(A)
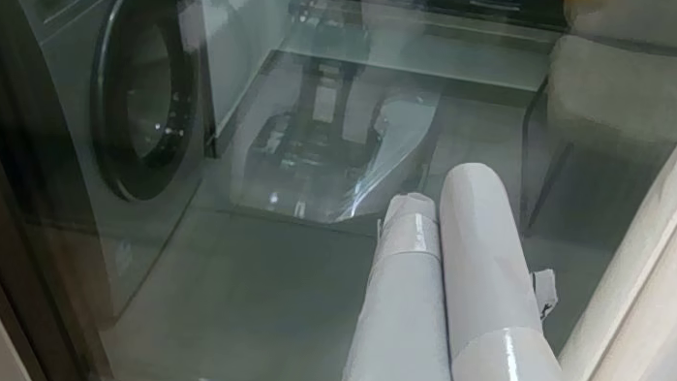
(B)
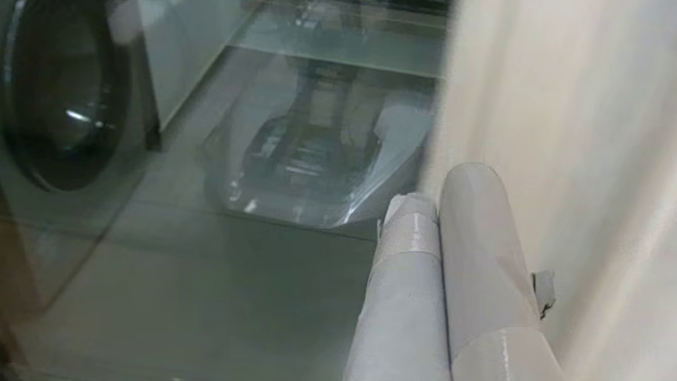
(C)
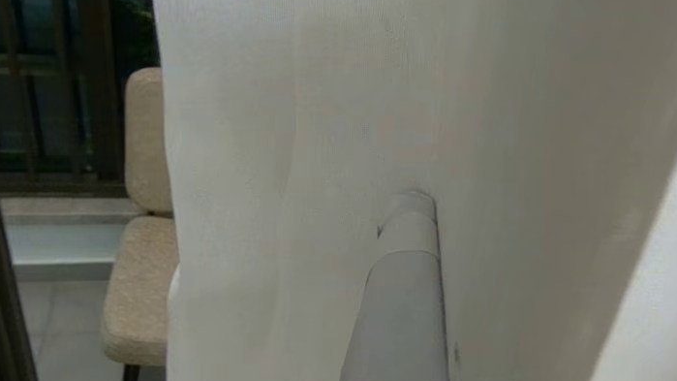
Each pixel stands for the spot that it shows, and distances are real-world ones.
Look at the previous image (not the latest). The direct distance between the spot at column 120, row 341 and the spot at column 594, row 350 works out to 31 in.
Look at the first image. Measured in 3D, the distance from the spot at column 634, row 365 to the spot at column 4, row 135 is 31 in.
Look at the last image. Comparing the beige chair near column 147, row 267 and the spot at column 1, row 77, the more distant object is the spot at column 1, row 77.
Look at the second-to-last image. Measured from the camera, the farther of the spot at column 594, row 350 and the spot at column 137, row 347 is the spot at column 137, row 347.
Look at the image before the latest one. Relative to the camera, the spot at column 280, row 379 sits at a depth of 42 in.
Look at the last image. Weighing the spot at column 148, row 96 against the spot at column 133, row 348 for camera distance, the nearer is the spot at column 133, row 348.
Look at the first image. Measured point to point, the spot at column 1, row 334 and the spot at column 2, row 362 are 2 in apart.
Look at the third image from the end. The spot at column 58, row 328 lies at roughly 42 in from the camera.
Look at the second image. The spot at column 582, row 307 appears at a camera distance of 23 in.
